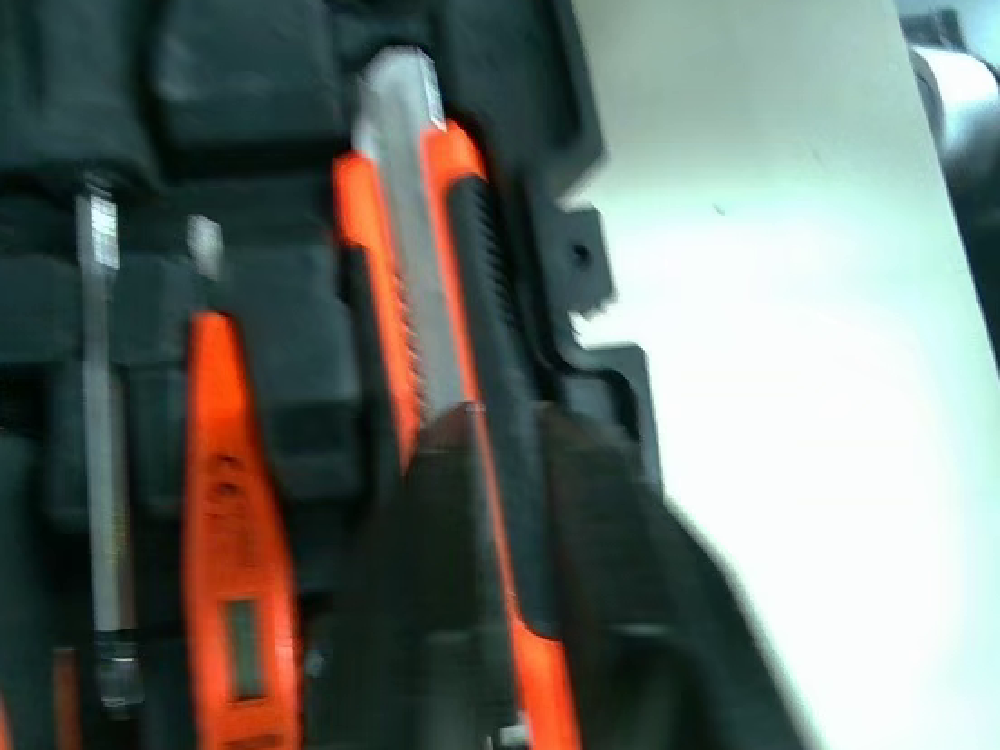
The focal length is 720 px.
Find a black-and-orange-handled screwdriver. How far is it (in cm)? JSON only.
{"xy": [238, 560], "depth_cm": 12.9}
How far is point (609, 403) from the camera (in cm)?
14.3
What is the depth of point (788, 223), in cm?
18.1
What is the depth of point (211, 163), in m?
0.145
